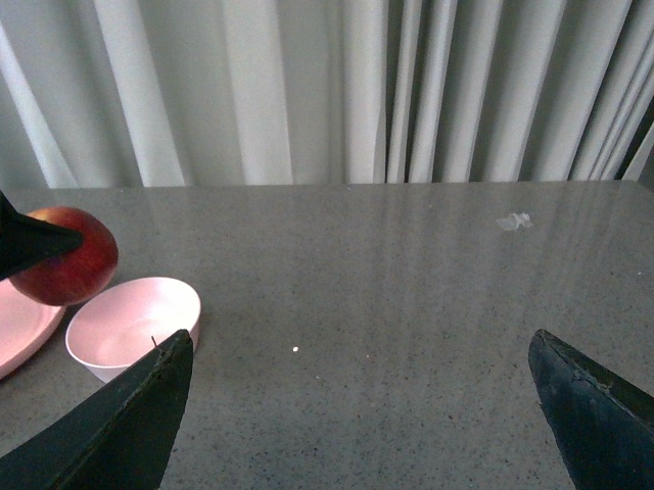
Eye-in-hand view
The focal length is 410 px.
> Work out whether the apple at pixel (77, 256) or the small white scrap at pixel (513, 218) is the more distant one. Answer in a sentence.
From the camera's viewpoint, the farther of the apple at pixel (77, 256) and the small white scrap at pixel (513, 218) is the small white scrap.
> Need depth of the point at (516, 466) from the camera. Report lengths in inches. Answer in a sentence.
The point at (516, 466) lies at roughly 12.1 inches from the camera.
> Can you tell how far the point at (489, 467) is from the camera? Report lengths in inches. Answer in a sentence.
Looking through the camera, the point at (489, 467) is about 12.1 inches away.
> What's the camera depth reading for the point at (245, 207)? Report lengths in inches. Answer in a sentence.
The picture puts the point at (245, 207) at a depth of 26.6 inches.
> From the camera's point of view, how much farther is the point at (473, 92) than the point at (526, 420)? Report lengths in inches. Answer in a sentence.
Relative to the point at (526, 420), the point at (473, 92) is further back by 11.5 inches.
> At what distance from the camera does the point at (391, 152) appear? Report lengths in inches. Answer in a sentence.
From the lens, the point at (391, 152) is about 27.5 inches away.
> Find the distance between the point at (243, 40) and the camera. Report lengths in inches. Answer in a sentence.
In this image, the depth of the point at (243, 40) is roughly 23.7 inches.
